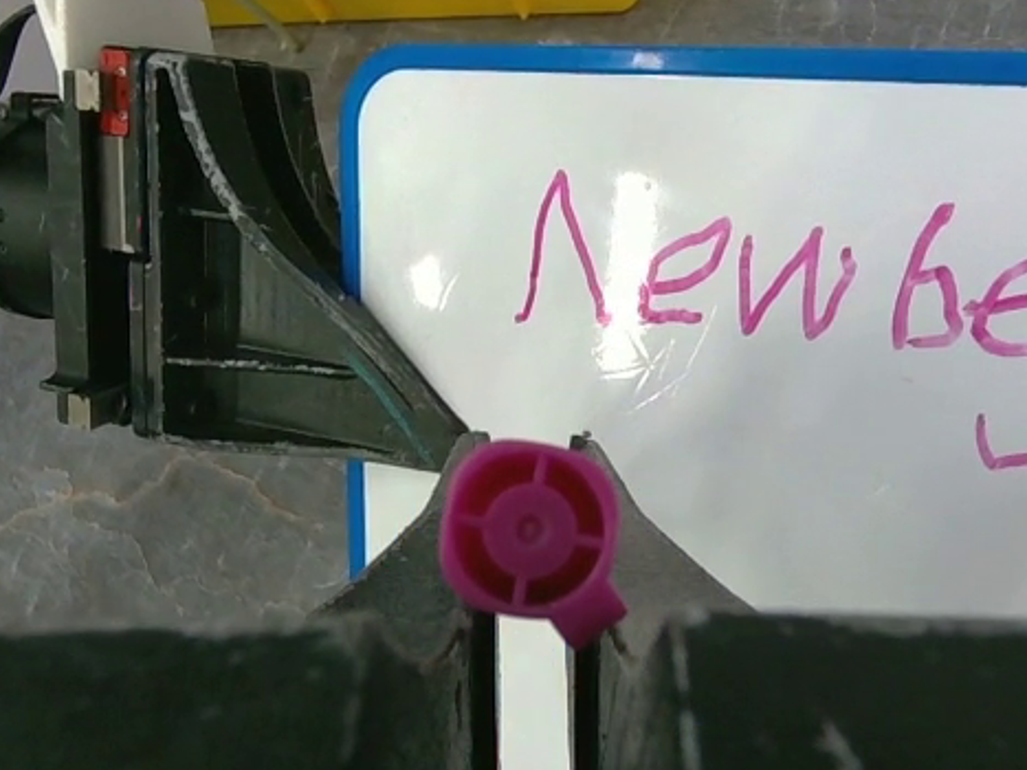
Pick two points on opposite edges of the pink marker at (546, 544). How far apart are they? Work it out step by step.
Physical size ~ 1.6 cm
Edges: (440, 544), (614, 544)
Size in pixels = 614 - 440 = 174 px
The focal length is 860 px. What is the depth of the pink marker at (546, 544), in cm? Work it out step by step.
Depth = focal length * physical size / size in pixels = 860 * 1.6 / 174 = 7.9 cm
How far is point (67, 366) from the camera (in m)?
0.22
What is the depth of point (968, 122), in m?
0.16
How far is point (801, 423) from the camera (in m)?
0.18
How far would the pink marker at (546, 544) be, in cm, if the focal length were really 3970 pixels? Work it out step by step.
Depth = focal length * physical size / size in pixels = 3970 * 1.6 / 174 = 36.5 cm
